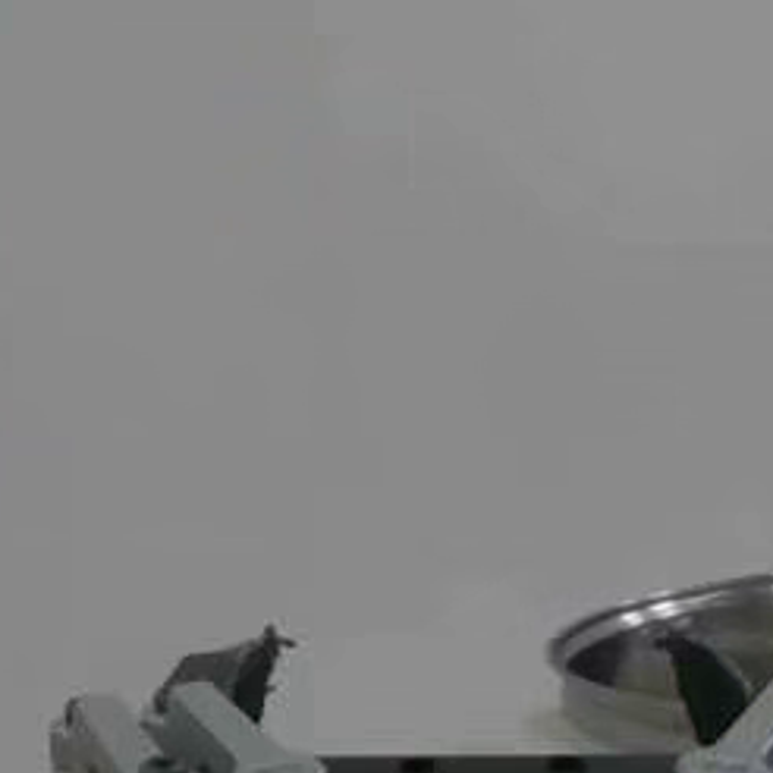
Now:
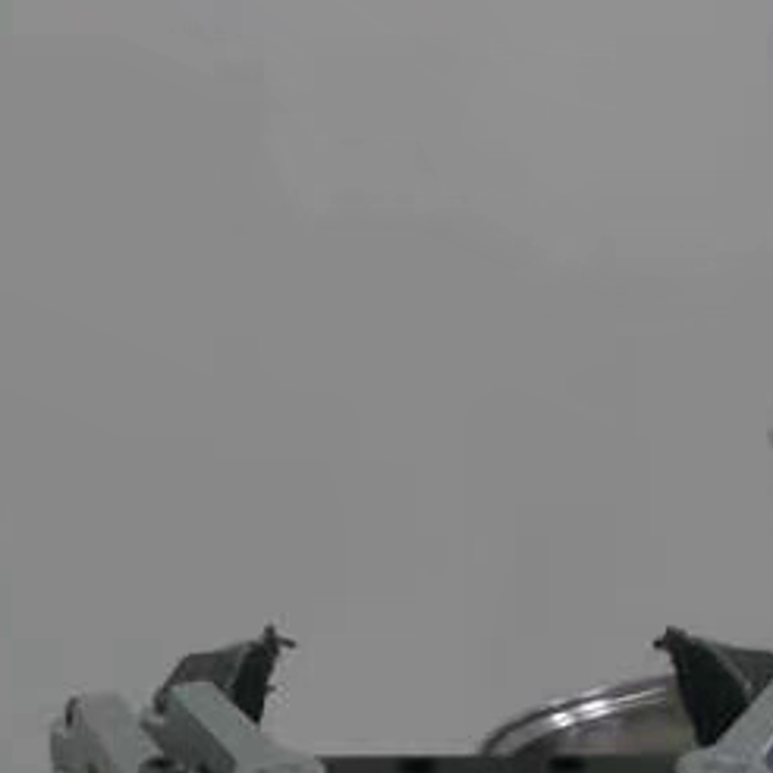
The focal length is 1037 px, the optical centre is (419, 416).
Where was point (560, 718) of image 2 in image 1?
[631, 617]
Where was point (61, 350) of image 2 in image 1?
[130, 278]
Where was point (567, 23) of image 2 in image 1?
out of view
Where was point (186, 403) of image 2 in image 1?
[253, 328]
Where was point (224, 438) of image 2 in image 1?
[290, 361]
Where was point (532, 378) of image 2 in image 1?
[591, 297]
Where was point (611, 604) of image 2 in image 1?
[671, 519]
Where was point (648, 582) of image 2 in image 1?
[709, 498]
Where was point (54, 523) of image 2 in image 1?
[130, 446]
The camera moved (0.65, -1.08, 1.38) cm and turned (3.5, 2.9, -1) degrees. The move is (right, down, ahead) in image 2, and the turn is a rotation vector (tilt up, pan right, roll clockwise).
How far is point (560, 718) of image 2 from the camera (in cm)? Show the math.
Match in image 1: (631, 617)
Lens distortion: small
Without the rotation = (631, 617) rotated by (-3.5, -2.9, 1) degrees = (575, 685)
Disparity in y = 685 - 718 = -33 px
Pixels from centre = 685 - 416 = 269 px
Depth = (focal length * move down - pixels from centre * move ahead) / disparity = (1037 * (-1.08) - 269 * 1.38) / (-33) = (-1119.96 - 371.22) / (-33) = -1491.18 / (-33) = 45.2 cm
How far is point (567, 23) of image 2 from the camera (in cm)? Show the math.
Match in image 1: out of view, so can't triangulate
Estimated depth ≈ 75.0 cm
